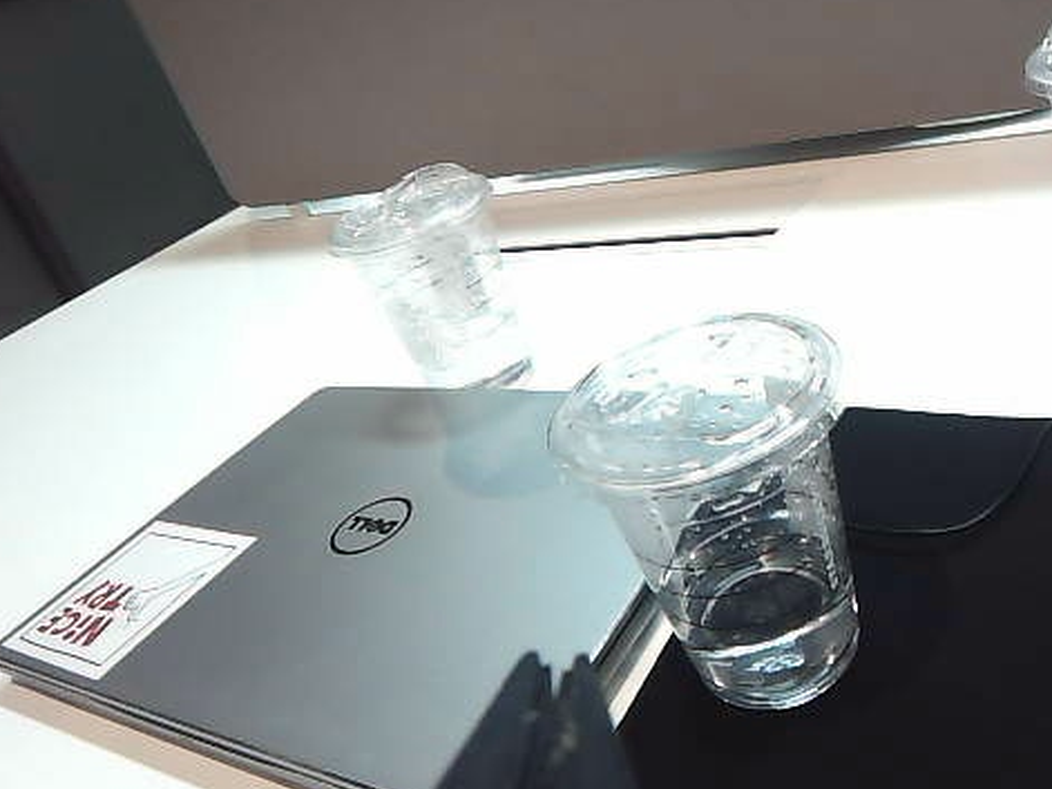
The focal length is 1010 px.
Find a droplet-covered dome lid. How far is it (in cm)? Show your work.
Location: (711, 396)
Opposite edges: (553, 450), (839, 355)
Size in pixels = sqrt((839 - 553)^2 + (450 - 355)^2) = 301 px
Actual size: about 9.1 cm
Depth = focal length * actual size / size in pixels = 1010 * 9.1 / 301 = 30.5 cm
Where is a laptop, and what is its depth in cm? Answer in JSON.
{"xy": [318, 620], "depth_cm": 42.6}
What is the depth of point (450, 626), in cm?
39.6
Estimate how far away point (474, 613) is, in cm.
39.8
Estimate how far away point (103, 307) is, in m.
1.08
